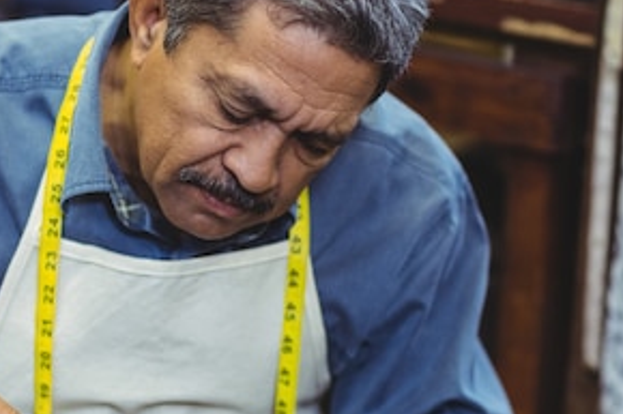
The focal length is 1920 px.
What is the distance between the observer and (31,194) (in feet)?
5.98

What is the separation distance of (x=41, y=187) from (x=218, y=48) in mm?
259

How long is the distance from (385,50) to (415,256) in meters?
0.32

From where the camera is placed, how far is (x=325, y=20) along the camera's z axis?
1.64 meters

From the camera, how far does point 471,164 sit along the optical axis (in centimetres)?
316

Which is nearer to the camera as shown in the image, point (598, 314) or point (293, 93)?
point (293, 93)

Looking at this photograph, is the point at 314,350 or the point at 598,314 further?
the point at 598,314

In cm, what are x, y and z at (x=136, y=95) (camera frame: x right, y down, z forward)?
(-16, -10, 179)

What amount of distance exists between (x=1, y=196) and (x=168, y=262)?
0.17 m

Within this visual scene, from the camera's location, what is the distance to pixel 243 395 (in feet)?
6.25

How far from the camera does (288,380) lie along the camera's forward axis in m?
1.91

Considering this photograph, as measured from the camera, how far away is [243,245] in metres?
1.87

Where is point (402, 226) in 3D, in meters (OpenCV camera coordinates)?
(0.09, 0.02, 1.92)

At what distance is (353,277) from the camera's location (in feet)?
6.28

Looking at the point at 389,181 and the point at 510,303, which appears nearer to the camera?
the point at 389,181

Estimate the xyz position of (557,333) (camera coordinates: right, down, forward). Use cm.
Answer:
(32, 17, 254)

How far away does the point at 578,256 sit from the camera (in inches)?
97.1

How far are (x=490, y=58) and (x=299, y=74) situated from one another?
87 centimetres

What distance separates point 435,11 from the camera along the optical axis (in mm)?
2509

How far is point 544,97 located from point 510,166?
122 millimetres

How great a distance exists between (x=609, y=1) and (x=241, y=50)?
31.7 inches
